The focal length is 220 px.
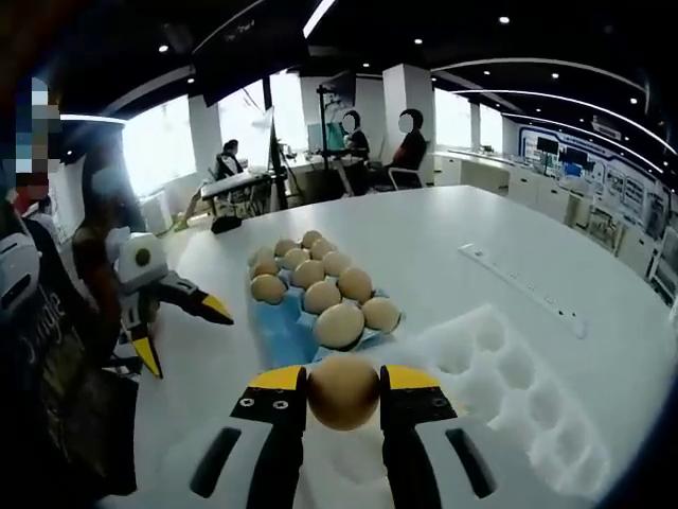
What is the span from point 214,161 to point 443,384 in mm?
4958

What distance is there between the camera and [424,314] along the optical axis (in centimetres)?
27.1

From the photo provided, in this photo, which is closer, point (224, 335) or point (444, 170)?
point (224, 335)

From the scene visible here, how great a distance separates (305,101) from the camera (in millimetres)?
3753

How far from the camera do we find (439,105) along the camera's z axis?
431.5 centimetres

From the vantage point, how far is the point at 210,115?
321.6 centimetres

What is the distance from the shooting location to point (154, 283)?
0.22 meters

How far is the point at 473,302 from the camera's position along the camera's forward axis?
276mm

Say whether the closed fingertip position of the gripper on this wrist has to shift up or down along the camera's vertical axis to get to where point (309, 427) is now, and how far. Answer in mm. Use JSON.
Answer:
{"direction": "down", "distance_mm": 68}

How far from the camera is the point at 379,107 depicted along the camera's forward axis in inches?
163.63

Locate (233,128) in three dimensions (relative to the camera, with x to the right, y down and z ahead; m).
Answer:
(-2.232, -2.735, 3.563)

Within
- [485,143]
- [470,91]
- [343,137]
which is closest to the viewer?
[343,137]

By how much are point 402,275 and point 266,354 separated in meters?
0.23

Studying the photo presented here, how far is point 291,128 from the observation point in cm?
392.5

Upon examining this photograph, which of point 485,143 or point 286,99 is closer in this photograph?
point 286,99

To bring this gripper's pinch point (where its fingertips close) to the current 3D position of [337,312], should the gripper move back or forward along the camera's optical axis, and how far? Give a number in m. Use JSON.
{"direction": "forward", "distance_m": 0.084}

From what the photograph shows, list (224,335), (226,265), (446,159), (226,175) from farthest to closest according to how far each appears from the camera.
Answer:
(446,159) > (226,175) > (226,265) > (224,335)

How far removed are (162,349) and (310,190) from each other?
238.5 centimetres

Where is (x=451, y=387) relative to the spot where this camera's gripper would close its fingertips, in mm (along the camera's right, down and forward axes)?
(79, 49, 21)

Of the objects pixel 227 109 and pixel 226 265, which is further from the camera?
pixel 227 109

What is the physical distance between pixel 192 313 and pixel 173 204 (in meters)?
4.89

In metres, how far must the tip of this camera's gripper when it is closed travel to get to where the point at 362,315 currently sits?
0.09

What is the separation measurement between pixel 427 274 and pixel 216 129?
494.1cm

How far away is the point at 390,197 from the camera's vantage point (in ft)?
2.43

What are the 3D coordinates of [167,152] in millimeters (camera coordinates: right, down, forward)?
(-3591, -2271, 3099)

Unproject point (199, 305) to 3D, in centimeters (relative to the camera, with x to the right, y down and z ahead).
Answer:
(-17.9, 5.4, 23.5)

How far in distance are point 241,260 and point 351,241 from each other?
234 mm
